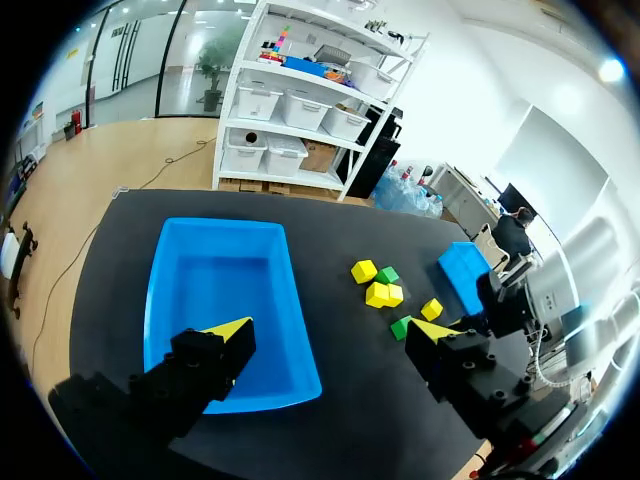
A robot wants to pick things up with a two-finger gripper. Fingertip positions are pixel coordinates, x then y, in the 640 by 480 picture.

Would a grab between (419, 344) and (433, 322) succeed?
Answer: No

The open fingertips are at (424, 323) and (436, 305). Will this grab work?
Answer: Yes

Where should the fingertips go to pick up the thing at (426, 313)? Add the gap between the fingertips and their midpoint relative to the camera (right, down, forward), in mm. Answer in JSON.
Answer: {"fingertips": [[418, 298], [439, 321]], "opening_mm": 70, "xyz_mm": [208, 138, 391]}

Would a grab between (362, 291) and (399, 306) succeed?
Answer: Yes

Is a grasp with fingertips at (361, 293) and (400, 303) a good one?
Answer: Yes

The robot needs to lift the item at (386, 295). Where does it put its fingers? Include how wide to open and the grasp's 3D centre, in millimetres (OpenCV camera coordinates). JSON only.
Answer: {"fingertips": [[361, 292], [400, 305]], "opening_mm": 85, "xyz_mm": [94, 98, 362]}

